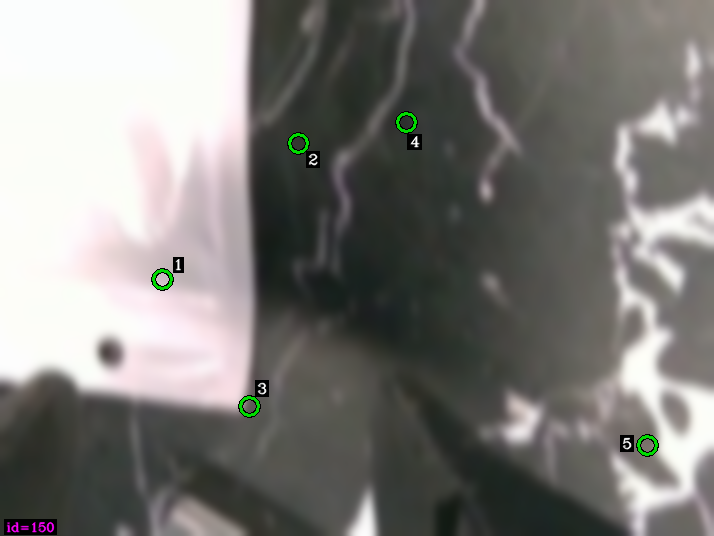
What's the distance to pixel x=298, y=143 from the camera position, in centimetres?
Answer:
19.1 cm
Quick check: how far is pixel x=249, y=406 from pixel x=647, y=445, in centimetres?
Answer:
7.9 cm
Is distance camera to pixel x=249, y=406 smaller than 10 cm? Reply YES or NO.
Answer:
NO
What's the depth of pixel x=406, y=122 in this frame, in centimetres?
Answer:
18.7 cm
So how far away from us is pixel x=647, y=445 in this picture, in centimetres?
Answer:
20.1 cm
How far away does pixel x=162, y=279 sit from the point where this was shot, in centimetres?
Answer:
20.1 cm
